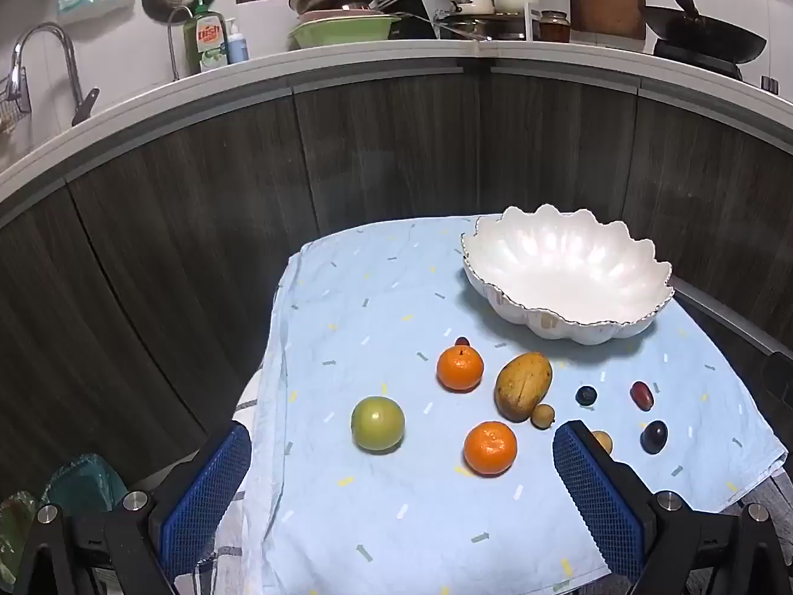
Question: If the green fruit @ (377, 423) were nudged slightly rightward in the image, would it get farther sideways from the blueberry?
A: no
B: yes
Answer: A

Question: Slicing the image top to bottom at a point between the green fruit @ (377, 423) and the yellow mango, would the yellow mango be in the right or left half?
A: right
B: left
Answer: A

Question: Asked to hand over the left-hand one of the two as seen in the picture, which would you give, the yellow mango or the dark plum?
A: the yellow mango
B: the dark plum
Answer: A

